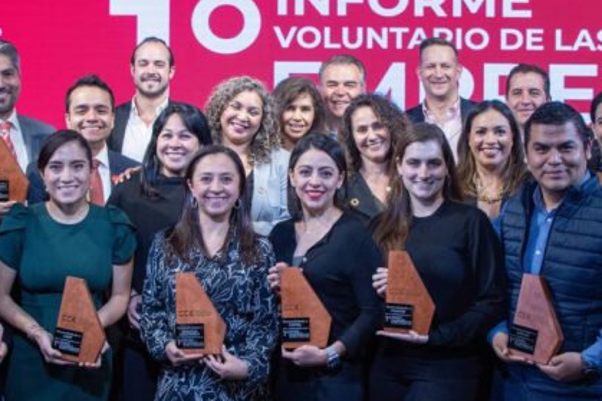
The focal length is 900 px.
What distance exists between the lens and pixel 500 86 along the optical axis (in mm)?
5731

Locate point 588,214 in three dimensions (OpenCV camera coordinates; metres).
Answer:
(0.82, 0.04, 2.63)

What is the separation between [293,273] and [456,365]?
59 centimetres

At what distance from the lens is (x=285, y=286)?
2709 millimetres

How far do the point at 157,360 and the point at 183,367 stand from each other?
0.13 m

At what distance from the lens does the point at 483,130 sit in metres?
3.39

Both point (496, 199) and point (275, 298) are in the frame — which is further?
point (496, 199)

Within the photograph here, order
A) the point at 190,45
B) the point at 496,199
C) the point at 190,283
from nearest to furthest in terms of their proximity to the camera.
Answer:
the point at 190,283, the point at 496,199, the point at 190,45

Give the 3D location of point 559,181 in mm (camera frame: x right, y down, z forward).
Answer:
(745, -55, 2649)

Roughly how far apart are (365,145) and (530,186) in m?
0.80

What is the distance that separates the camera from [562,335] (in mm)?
2577

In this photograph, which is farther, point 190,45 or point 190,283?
point 190,45

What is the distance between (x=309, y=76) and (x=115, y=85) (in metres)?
1.22

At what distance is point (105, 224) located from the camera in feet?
9.45

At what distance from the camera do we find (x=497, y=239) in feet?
9.44

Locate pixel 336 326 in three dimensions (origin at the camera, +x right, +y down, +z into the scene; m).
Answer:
(0.11, 0.39, 2.86)

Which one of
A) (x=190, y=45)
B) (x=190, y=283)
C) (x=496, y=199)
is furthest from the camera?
(x=190, y=45)

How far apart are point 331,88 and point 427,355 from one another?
67.2 inches

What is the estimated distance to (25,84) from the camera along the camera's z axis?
554cm

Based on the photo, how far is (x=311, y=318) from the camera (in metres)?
2.72

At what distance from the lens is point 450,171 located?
9.61 feet

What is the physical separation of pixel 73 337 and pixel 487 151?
166 centimetres
